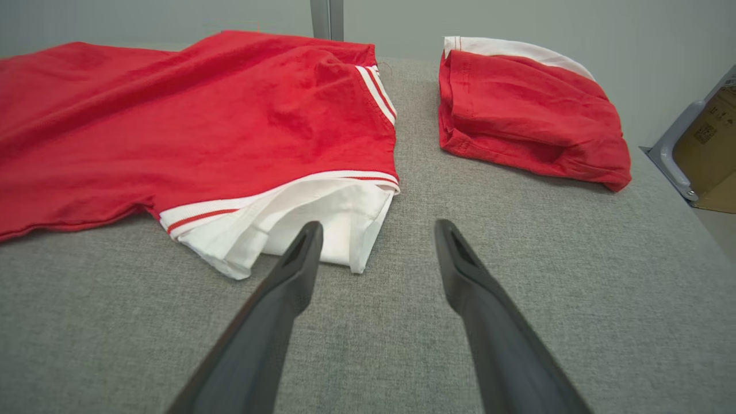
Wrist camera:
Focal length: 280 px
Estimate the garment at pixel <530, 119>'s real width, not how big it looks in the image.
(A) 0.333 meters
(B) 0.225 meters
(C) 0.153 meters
(C)
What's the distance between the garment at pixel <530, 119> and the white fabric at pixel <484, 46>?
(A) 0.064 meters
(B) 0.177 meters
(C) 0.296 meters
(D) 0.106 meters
(D)
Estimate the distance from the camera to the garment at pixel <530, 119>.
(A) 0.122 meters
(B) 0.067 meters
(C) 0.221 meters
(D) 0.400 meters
(C)
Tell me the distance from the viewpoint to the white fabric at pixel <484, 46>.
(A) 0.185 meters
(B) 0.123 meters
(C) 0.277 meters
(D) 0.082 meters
(C)
